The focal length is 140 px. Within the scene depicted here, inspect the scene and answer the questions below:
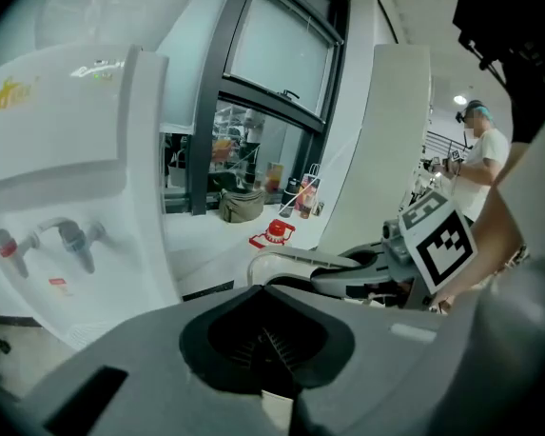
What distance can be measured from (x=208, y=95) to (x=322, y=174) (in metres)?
0.933

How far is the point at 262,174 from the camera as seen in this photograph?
123.9cm

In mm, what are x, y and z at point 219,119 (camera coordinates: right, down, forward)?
(-306, -585, 710)

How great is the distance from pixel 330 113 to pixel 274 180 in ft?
2.446

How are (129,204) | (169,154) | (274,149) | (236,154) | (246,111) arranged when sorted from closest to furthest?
(129,204)
(169,154)
(246,111)
(236,154)
(274,149)

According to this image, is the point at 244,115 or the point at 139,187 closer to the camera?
the point at 139,187

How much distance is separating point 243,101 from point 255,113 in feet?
0.707

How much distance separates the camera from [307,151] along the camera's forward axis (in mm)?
1182

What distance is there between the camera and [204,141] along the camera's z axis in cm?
56.1

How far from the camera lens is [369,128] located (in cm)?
80.3

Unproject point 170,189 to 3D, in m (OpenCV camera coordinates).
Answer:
(-0.584, -0.163, 0.702)

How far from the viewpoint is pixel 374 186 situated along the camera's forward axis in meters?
0.863

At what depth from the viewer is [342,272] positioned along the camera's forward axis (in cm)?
16.6

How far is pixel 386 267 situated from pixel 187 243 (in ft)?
1.949

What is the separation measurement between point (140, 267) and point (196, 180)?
589 mm

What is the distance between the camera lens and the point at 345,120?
0.912 meters

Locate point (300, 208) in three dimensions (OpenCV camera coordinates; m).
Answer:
(0.202, -0.066, 1.040)

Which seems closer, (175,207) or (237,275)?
(175,207)

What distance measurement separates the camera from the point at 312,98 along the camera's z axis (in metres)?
0.887

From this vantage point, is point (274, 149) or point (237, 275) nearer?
point (237, 275)

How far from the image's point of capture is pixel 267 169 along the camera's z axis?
123.6 centimetres

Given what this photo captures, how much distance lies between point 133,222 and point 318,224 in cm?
109.6

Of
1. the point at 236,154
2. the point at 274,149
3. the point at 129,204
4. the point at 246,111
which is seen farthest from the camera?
the point at 274,149
